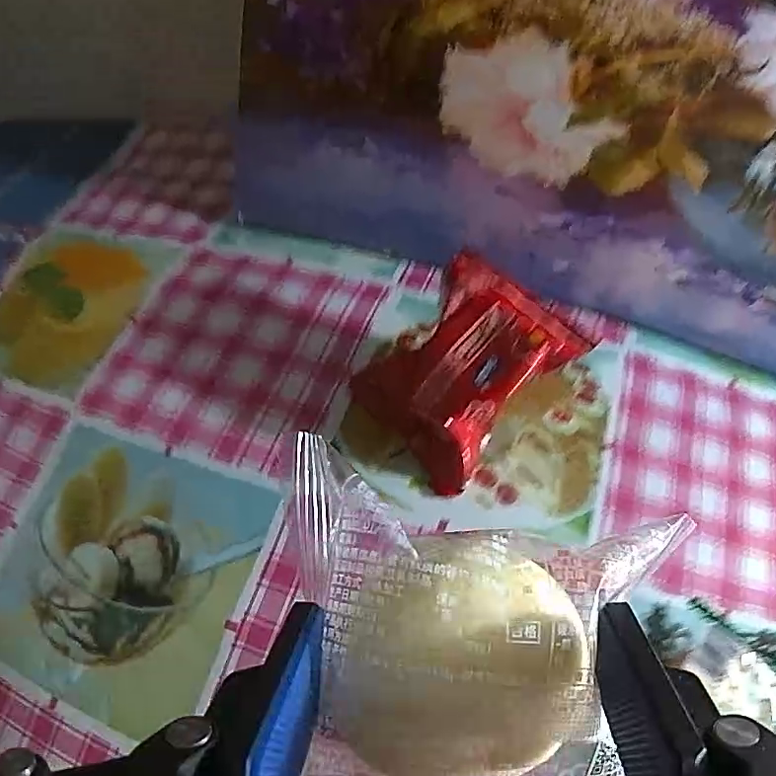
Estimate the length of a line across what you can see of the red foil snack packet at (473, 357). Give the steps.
True size ≈ 8.8 cm
Edge pixels: (390, 450), (530, 295)
Size in pixels = √((530 − 390)² + (450 − 295)²) = 209 px
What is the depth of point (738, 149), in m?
0.23
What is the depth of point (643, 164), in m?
0.25
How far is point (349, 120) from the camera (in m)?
0.27
